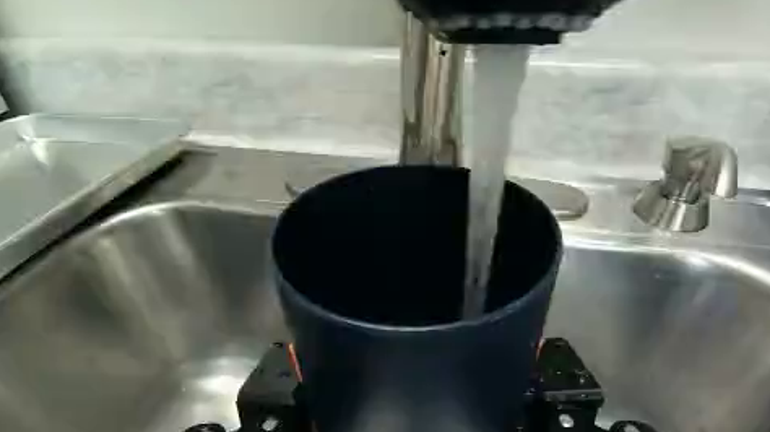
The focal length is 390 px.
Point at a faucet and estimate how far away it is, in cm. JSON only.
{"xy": [700, 166], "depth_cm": 26.7}
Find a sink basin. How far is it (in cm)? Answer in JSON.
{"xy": [741, 336], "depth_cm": 27.1}
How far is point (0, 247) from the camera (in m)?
0.24
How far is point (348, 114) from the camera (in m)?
0.39
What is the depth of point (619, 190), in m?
0.34
